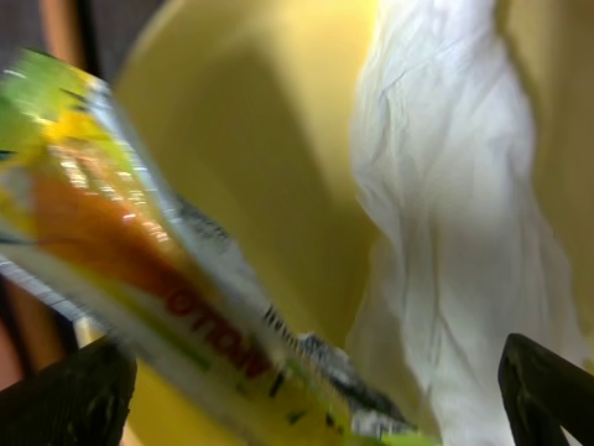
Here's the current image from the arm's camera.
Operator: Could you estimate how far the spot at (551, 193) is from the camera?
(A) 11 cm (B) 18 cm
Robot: A
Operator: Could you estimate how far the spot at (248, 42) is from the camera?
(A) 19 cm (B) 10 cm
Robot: B
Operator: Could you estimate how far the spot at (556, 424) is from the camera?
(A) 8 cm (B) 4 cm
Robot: A
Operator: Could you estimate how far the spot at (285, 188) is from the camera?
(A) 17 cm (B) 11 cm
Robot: B
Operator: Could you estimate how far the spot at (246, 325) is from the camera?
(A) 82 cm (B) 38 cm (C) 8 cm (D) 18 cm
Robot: C
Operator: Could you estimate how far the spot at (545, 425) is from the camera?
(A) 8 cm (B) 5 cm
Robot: A
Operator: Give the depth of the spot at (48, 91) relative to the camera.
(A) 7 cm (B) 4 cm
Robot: A
